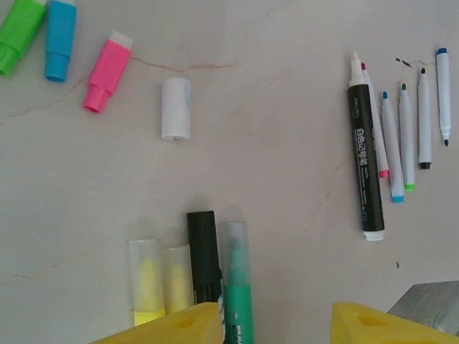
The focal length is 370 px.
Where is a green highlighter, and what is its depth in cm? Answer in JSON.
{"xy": [237, 282], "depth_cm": 20.9}
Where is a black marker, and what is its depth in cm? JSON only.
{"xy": [359, 98], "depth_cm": 26.9}
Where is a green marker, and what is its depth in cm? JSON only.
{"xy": [20, 26], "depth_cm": 16.0}
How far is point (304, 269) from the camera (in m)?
0.25
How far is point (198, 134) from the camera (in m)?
0.21
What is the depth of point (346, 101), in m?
0.28
